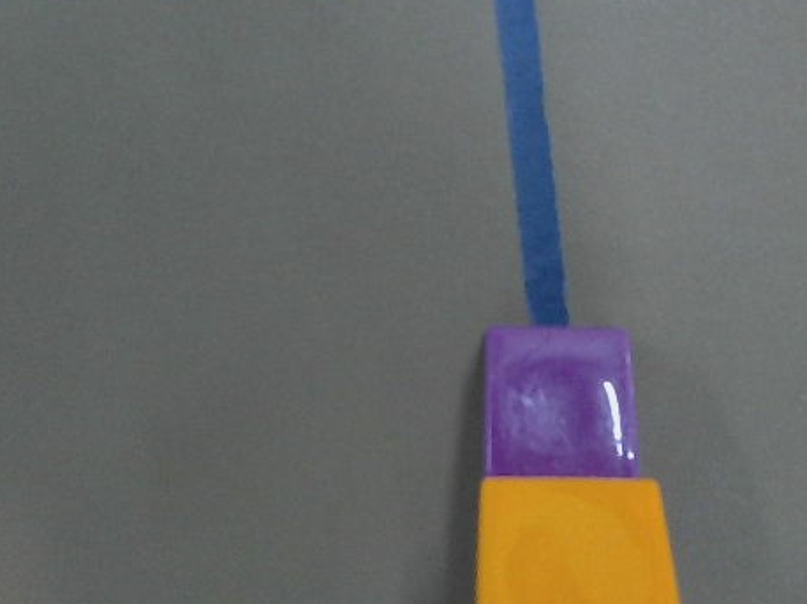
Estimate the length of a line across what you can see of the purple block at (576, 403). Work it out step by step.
Real span: about 3.2 cm
Opposite edges: (485, 403), (635, 403)
Span in the image = 635 - 485 = 150 px
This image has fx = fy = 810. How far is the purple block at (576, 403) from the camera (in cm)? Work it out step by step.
Depth = focal length * real span / span in the image = 810 * 3.2 / 150 = 17.3 cm
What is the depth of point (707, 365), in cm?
19.7
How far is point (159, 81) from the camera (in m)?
0.199
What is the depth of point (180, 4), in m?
0.200
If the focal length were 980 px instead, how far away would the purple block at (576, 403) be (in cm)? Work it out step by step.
Depth = focal length * real span / span in the image = 980 * 3.2 / 150 = 20.9 cm
